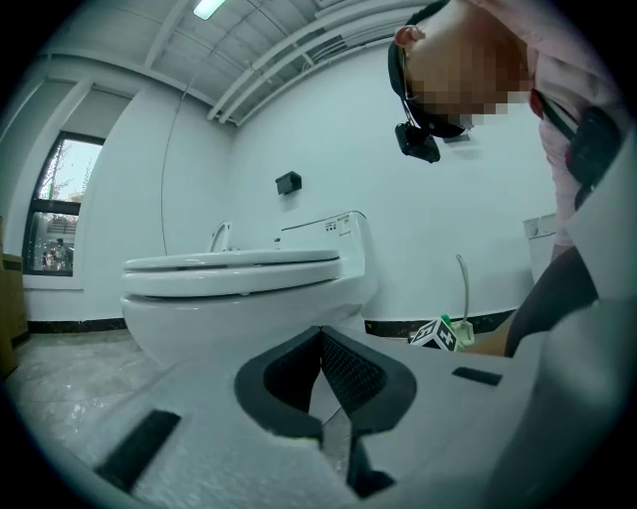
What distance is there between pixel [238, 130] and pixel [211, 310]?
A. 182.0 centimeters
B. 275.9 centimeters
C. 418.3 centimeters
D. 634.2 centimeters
B
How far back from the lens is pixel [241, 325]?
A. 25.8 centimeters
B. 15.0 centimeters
B
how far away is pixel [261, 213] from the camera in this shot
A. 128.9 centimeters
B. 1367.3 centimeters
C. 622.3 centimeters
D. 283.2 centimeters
A
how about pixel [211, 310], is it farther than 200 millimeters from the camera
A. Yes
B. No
B
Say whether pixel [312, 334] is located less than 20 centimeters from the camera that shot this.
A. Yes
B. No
A
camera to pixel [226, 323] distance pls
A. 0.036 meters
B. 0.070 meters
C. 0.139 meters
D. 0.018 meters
C
